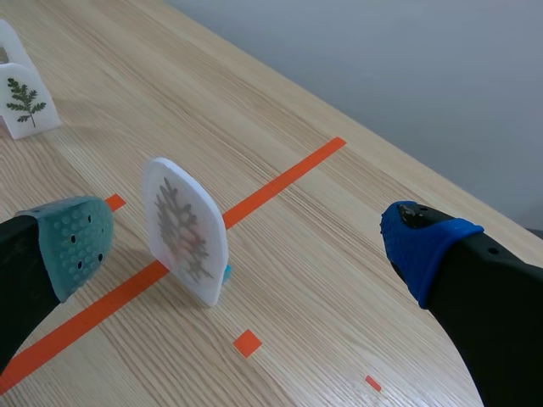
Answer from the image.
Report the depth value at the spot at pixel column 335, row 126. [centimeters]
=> 54.6 centimeters.
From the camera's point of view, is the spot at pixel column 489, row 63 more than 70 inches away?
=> No.
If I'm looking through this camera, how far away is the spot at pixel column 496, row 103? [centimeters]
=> 97.6 centimeters.
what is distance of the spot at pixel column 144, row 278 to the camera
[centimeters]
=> 32.6 centimeters.
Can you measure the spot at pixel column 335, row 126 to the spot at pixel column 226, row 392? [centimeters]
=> 41.5 centimeters.
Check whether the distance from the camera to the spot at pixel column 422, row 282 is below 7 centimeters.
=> No.
